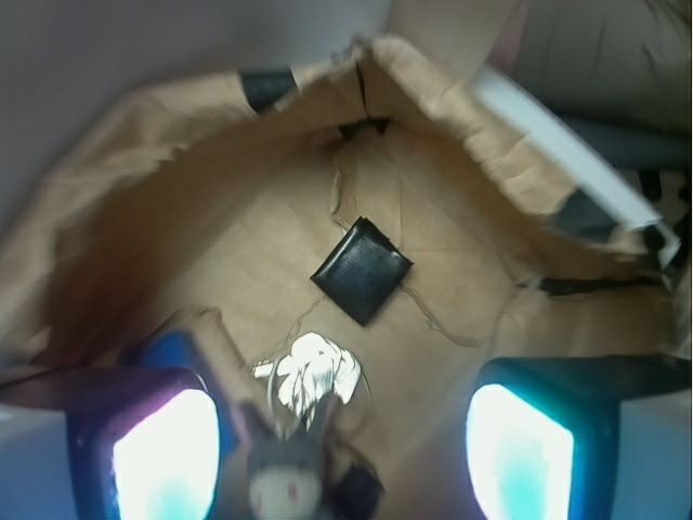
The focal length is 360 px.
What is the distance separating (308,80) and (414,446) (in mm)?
201

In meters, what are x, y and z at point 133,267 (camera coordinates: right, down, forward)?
(-0.111, 0.001, 0.200)

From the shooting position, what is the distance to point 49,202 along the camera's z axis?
129mm

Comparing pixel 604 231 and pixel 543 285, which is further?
pixel 543 285

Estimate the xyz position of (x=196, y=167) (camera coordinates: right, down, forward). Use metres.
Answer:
(-0.070, -0.052, 0.187)

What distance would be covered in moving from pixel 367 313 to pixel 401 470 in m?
0.096

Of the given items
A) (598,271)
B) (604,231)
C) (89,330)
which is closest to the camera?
(604,231)

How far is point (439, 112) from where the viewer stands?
12.9 centimetres

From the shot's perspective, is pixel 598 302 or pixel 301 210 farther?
pixel 301 210

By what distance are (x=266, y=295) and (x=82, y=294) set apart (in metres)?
0.098

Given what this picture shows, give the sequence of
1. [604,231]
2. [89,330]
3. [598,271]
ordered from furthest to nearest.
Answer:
1. [89,330]
2. [598,271]
3. [604,231]

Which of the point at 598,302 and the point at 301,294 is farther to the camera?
the point at 301,294

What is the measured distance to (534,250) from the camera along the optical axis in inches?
8.07

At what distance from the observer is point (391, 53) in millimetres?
131

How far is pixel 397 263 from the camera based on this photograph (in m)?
0.203

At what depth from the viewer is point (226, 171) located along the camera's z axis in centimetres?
21.1

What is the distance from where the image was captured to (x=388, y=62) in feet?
0.435

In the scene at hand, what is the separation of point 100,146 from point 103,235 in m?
0.046

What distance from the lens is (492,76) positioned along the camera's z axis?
259mm

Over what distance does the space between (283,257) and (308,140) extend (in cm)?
7.8

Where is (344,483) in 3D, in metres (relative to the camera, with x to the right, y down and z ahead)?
(0.009, 0.126, 0.201)

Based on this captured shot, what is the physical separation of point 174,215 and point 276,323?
0.285 ft

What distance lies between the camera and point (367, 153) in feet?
0.774
